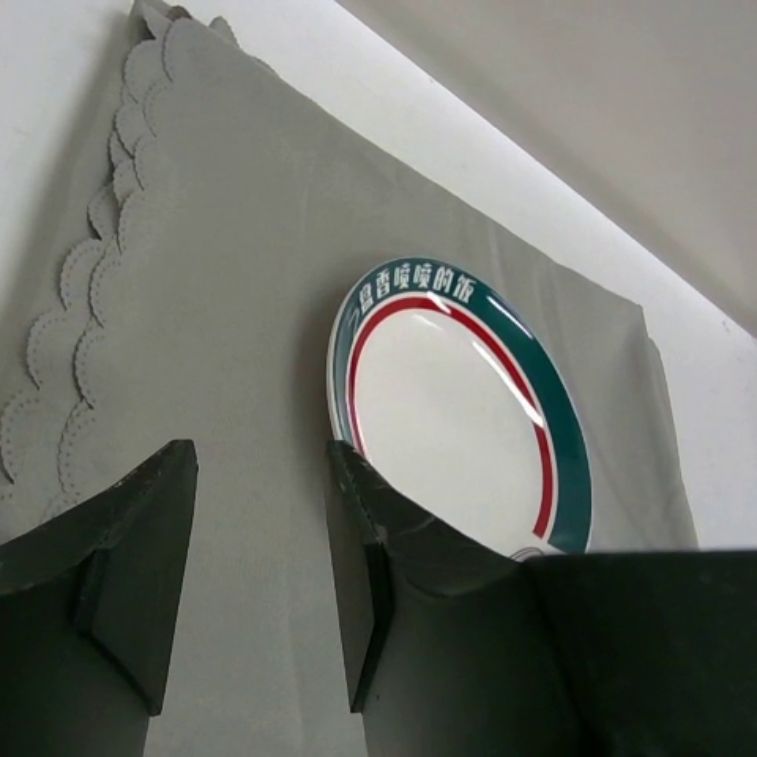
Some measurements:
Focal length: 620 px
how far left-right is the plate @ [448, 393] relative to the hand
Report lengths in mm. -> 95 to the right
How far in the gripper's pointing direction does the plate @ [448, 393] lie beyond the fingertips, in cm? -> 13.7
